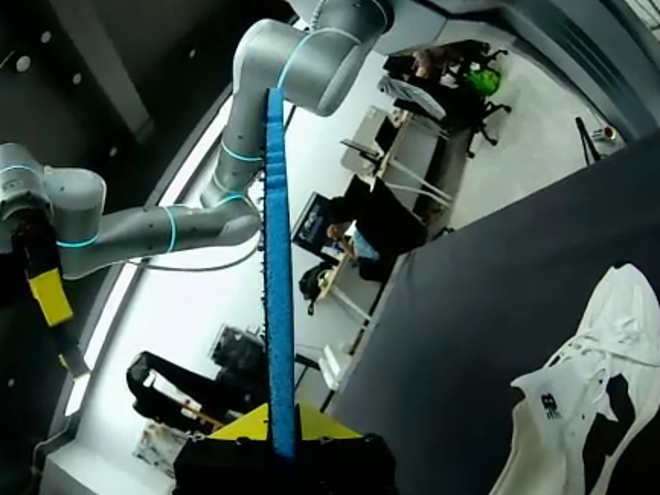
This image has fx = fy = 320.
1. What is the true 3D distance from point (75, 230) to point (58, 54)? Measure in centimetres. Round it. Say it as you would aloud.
Two hundred nine centimetres.
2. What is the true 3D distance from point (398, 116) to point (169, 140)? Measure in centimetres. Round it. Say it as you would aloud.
Two hundred fifty-four centimetres.
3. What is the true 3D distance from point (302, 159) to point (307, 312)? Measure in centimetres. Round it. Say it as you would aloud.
One hundred seventy-two centimetres.
